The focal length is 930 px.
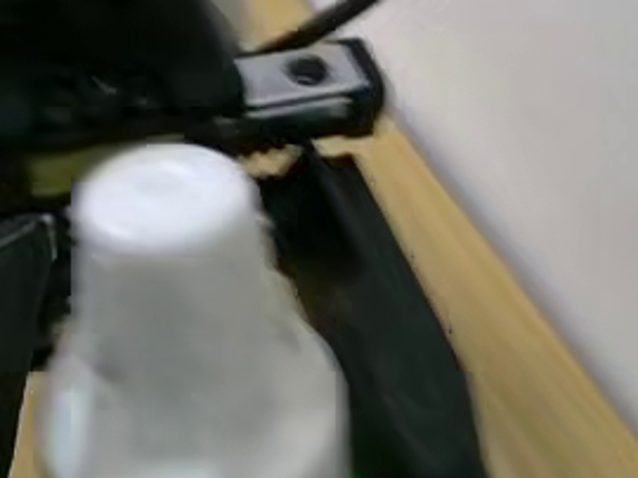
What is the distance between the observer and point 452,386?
11.4 centimetres

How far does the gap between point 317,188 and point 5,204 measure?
4.3cm

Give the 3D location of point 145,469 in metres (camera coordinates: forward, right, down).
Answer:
(0.079, -0.015, 0.019)

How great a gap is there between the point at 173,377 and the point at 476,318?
28.7cm

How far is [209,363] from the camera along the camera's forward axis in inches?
3.02

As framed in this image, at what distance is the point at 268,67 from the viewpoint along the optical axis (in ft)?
0.429

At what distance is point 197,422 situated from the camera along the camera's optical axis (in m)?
0.079

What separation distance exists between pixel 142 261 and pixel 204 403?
15 millimetres

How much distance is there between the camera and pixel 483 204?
1.364 feet

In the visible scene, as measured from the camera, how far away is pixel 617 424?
0.323 meters

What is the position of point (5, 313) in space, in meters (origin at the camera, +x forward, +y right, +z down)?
(0.089, -0.030, 0.007)

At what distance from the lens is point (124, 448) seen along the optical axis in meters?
0.079

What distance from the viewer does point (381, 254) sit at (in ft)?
0.411

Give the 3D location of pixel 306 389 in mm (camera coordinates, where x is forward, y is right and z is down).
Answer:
(86, -1, 14)

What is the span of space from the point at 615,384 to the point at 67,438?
302mm

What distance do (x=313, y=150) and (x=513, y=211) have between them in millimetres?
281

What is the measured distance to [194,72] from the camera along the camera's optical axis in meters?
0.122
